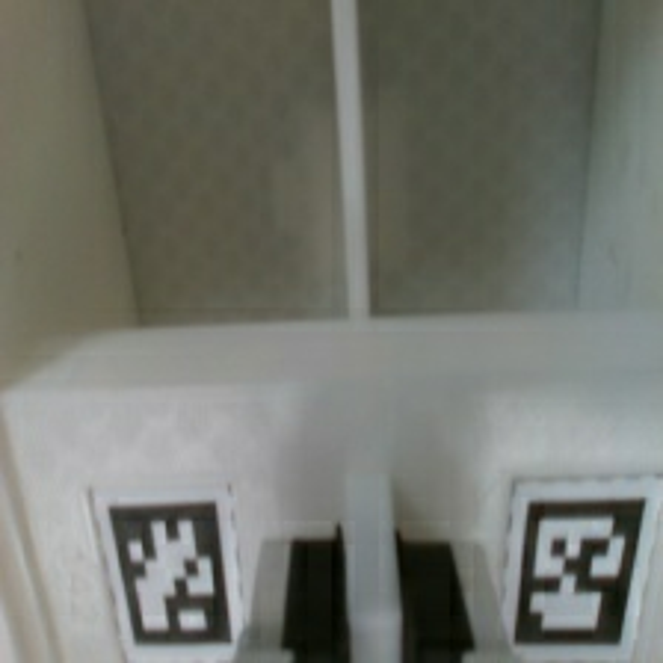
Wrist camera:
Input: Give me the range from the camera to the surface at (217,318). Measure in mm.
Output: 135 millimeters.
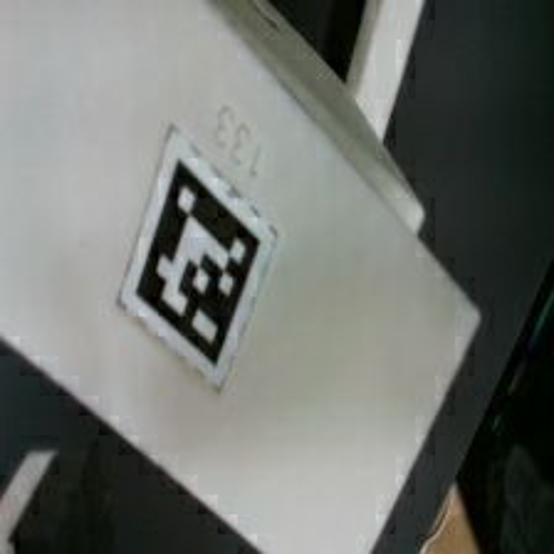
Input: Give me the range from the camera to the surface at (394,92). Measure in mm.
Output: 219 millimeters.
